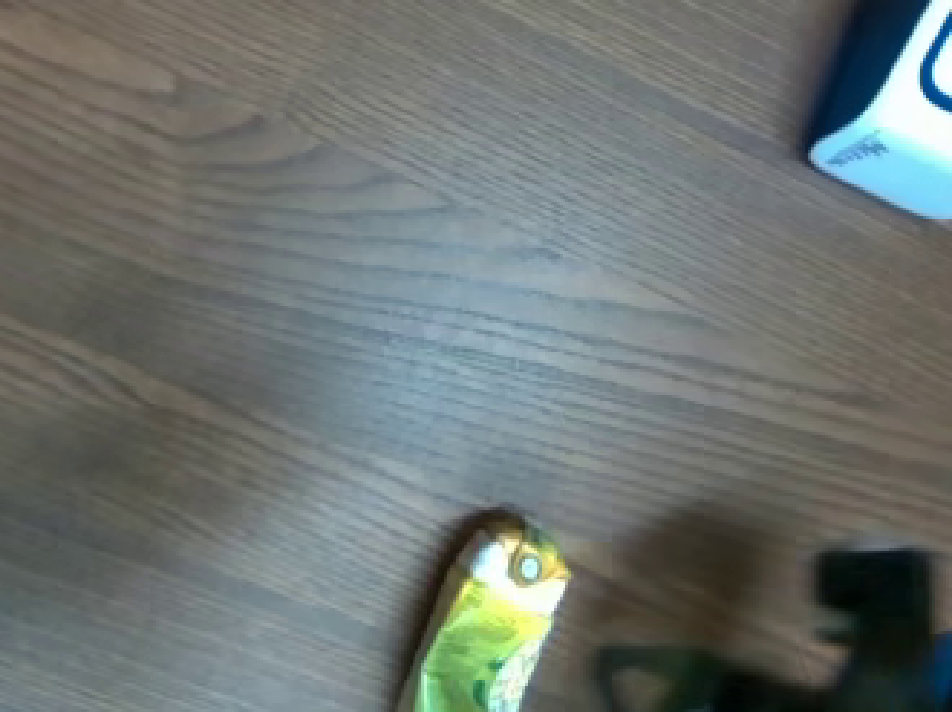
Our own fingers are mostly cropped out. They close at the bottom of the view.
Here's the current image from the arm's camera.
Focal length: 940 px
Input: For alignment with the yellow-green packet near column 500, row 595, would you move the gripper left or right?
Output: Right.
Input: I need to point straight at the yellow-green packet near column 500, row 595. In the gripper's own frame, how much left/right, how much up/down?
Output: 1.1 in right; 7.6 in down.
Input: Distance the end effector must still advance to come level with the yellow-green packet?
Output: About 9.9 in.
